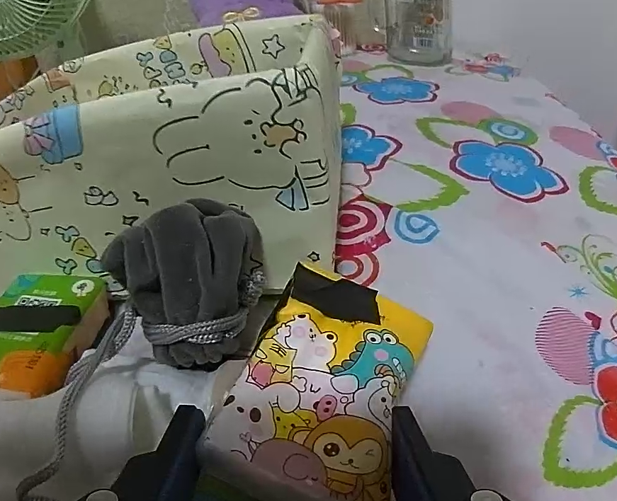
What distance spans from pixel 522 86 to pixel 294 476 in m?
0.461

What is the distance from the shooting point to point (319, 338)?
0.119 m

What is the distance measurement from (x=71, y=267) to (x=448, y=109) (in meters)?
0.316

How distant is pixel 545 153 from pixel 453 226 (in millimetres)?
133

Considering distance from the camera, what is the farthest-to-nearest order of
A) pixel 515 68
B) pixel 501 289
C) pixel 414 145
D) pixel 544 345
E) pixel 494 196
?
pixel 515 68
pixel 414 145
pixel 494 196
pixel 501 289
pixel 544 345

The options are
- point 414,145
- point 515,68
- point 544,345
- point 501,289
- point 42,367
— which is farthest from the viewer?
point 515,68

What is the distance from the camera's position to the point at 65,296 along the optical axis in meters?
0.167

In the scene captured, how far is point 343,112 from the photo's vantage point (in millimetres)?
359

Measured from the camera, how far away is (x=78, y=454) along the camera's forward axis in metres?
0.099

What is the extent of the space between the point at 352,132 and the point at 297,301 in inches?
8.78

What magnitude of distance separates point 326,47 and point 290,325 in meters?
0.124

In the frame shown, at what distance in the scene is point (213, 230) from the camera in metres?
0.139

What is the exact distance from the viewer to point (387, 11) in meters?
0.453

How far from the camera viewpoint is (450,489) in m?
0.075

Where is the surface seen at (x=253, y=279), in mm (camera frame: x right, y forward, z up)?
(-19, 150, -10)

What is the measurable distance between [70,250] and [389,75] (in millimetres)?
379

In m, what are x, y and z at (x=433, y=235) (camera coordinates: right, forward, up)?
(0.063, 0.215, 0.009)

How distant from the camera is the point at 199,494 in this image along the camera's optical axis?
0.122m

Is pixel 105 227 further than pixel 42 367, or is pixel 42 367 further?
pixel 105 227

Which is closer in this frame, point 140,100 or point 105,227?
point 140,100

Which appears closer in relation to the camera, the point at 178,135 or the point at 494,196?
the point at 178,135

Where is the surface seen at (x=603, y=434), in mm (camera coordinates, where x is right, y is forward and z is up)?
(108, 120, -62)

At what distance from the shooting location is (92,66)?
0.259 m
